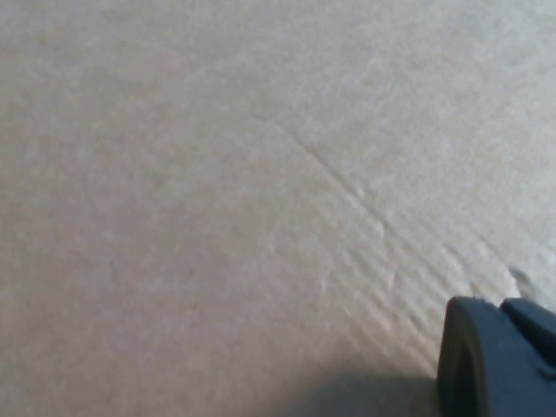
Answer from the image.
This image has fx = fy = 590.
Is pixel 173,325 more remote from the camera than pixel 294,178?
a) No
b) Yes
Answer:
a
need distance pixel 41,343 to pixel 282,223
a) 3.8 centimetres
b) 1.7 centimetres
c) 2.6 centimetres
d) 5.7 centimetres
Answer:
d
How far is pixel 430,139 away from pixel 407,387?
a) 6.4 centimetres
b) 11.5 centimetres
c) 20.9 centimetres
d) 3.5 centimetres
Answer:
a
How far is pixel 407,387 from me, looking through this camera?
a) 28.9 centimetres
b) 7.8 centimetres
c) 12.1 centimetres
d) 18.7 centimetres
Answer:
c
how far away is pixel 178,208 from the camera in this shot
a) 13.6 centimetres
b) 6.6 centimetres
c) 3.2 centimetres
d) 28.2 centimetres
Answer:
a
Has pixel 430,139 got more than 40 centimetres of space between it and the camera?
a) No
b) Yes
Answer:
a
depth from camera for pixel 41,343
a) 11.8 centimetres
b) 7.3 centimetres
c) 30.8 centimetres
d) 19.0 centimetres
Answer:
a
